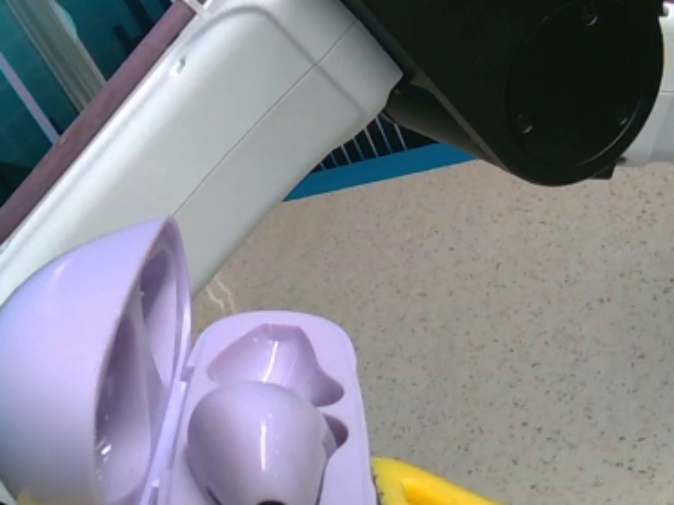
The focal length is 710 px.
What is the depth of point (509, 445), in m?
0.440
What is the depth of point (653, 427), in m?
0.404
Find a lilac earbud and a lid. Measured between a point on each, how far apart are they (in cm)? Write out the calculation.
Lilac earbud: pixel (262, 444), depth ≈ 5.9 cm
Lid: pixel (84, 349), depth ≈ 6.1 cm
Difference across the image ≈ 1.7 cm
Depth difference = 6.1 - 5.9 = 0.2 cm
Straight-line distance = √(difference across the image² + depth difference²) = √(1.7² + 0.2²) = 1.7 cm
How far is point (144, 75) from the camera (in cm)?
20.7
